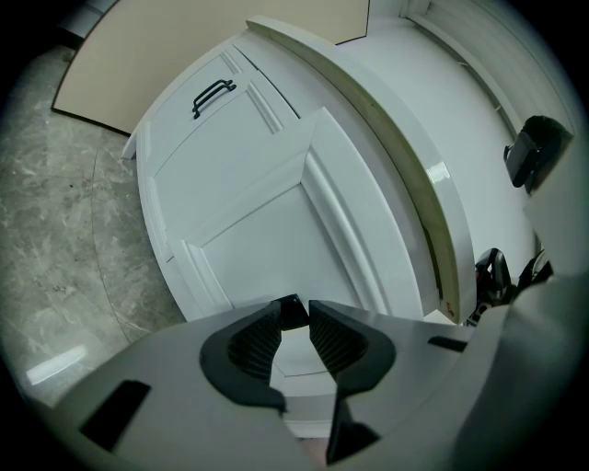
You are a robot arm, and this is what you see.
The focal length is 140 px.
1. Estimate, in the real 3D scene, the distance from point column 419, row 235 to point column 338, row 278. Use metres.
0.151 metres
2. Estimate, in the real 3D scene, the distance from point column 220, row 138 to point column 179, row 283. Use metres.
0.337 metres
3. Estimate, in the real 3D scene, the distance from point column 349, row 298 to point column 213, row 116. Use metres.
0.424 metres
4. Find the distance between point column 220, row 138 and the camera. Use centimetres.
22.6 centimetres
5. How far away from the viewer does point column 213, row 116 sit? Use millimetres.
224 millimetres
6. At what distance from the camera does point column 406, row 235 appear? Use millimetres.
179 millimetres
